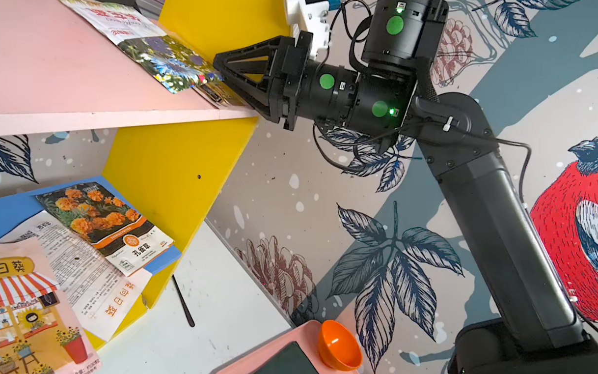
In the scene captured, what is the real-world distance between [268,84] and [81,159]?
52.1 centimetres

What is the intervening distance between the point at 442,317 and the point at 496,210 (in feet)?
1.575

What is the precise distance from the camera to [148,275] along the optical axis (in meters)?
0.445

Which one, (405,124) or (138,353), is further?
(138,353)

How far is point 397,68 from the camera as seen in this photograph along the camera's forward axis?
1.099ft

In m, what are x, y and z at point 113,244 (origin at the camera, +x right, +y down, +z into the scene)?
(-0.269, 0.077, 0.448)

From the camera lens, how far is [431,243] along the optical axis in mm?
712

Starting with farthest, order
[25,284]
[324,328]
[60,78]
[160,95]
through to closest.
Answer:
[324,328] > [25,284] > [160,95] > [60,78]

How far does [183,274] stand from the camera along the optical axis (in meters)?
0.694

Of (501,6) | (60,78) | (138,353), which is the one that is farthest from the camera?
(501,6)

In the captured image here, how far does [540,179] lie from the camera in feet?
2.059

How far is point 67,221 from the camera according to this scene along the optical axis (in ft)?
1.413

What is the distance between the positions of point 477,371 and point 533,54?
0.524 metres

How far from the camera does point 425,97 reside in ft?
1.074

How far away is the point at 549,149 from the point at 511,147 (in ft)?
0.170

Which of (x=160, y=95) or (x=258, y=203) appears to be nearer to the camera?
(x=160, y=95)

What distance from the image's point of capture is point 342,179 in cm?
78.8

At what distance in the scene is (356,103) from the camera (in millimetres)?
341

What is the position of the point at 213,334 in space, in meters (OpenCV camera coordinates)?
(-0.170, 0.273, 0.623)

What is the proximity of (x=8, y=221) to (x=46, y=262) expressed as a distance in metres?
0.081

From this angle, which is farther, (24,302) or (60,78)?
(24,302)

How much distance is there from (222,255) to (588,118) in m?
0.748

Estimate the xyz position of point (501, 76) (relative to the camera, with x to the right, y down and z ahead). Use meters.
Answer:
(0.354, -0.181, 0.643)
